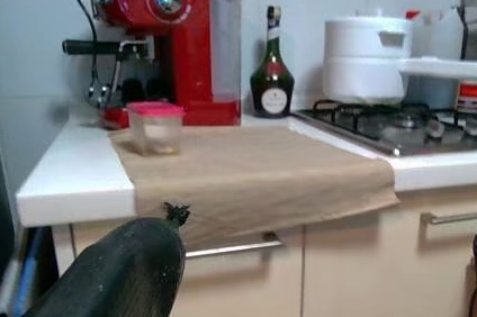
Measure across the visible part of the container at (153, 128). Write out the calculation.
True size ≈ 7.6 cm
Edge pixels: (129, 128), (181, 128)
Size in pixels = 181 - 129 = 52 px
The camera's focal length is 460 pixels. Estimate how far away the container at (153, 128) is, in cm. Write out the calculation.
Depth = focal length * true size / size in pixels = 460 * 7.6 / 52 = 67.2 cm
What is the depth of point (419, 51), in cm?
108.1
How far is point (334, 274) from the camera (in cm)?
68.0
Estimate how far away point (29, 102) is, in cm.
94.5
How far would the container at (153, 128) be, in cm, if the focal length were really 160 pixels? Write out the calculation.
Depth = focal length * true size / size in pixels = 160 * 7.6 / 52 = 23.4 cm
